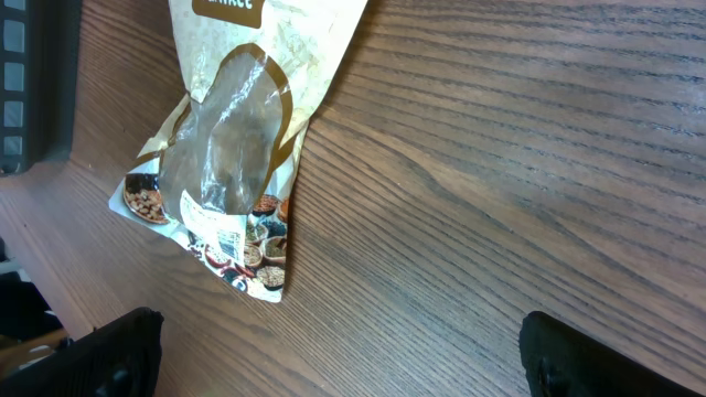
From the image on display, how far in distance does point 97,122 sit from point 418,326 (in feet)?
1.206

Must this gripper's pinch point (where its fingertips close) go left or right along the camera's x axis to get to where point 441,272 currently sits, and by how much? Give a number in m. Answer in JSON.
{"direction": "right", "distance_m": 0.047}

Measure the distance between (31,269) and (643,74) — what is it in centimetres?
73.2

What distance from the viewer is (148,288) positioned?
0.348 metres

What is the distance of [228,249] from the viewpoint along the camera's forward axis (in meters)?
0.218

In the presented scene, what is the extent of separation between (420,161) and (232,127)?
0.099m

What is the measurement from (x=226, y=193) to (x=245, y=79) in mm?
64

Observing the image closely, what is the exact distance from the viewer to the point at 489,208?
0.540 ft

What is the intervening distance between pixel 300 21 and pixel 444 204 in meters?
0.111

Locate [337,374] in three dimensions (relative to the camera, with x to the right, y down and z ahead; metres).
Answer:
(-0.008, 0.114, 0.228)

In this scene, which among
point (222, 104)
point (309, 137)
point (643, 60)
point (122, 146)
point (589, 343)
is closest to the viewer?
point (589, 343)

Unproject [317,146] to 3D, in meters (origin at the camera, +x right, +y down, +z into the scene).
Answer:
(-0.019, -0.030, 0.214)

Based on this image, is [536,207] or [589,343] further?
[536,207]

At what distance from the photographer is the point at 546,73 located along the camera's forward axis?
14.5 centimetres

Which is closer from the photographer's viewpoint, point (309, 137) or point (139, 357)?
point (139, 357)

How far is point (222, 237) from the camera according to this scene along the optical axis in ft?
0.697

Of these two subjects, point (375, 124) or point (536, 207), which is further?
point (375, 124)

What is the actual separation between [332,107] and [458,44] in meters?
0.075

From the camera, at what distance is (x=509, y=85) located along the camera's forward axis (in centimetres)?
15.4

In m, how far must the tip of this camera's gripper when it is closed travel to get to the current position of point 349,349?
0.139

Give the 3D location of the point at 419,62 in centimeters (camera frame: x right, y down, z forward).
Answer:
(3.4, -6.5, 17.4)

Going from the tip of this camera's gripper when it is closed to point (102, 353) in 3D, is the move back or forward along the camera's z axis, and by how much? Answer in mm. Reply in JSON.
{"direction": "back", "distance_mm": 22}

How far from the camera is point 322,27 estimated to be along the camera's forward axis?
168 millimetres

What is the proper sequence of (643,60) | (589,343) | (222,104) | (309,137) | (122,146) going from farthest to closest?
(122,146) > (309,137) > (222,104) > (643,60) > (589,343)

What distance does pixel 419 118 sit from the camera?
177 millimetres

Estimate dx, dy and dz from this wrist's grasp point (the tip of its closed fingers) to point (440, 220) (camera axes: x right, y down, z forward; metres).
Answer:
(0.045, -0.023, 0.083)

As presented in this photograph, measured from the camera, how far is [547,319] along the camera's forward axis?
85mm
